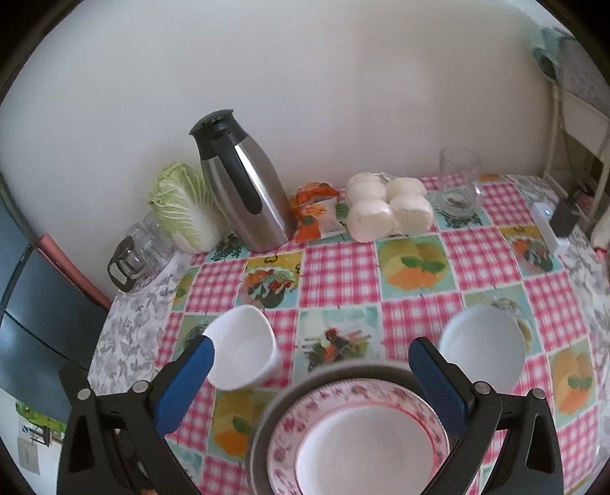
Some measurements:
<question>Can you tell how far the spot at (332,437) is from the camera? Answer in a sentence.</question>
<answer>In this image, the depth of the spot at (332,437) is roughly 16.7 cm.</answer>
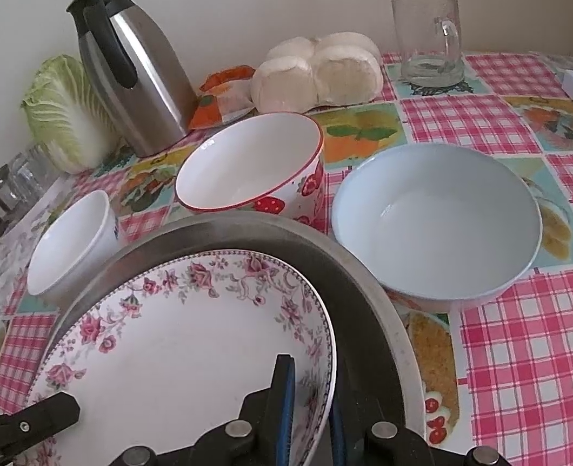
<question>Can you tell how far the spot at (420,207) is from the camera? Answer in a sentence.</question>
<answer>In this image, the depth of the spot at (420,207) is roughly 19.3 cm.</answer>
